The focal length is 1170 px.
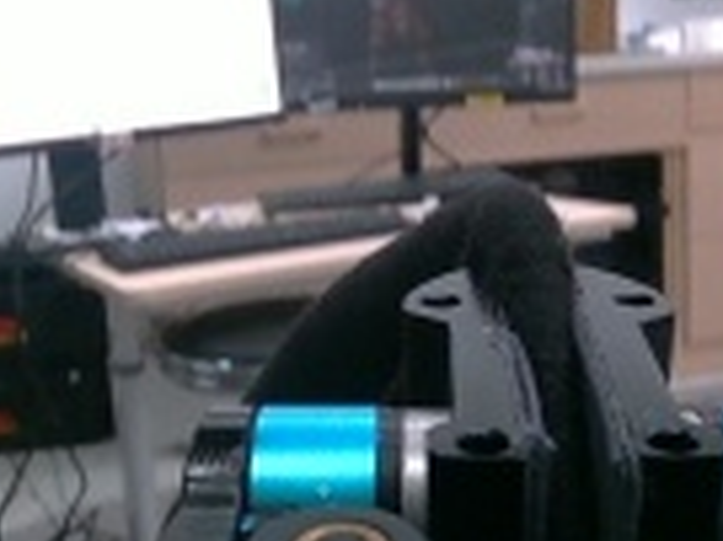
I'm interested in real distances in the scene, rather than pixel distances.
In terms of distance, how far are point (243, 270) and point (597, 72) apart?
1592 millimetres

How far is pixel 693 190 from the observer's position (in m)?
2.949

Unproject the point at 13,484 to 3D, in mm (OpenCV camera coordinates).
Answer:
(-763, 473, 2582)

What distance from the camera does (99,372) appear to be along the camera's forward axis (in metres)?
2.776

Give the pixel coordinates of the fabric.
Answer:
(511,281)

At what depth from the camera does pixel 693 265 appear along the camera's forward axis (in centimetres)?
298.0

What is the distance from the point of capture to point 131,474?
1861 mm

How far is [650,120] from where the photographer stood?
288.9 cm

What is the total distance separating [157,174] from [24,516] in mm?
781

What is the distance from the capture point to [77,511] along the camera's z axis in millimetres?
2372

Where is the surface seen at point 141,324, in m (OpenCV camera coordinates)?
(-0.332, 0.083, 1.789)

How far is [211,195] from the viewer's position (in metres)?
2.621

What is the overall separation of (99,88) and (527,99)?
73.4 cm

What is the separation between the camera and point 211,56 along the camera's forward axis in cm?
178.6

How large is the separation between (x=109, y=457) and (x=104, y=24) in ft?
4.189
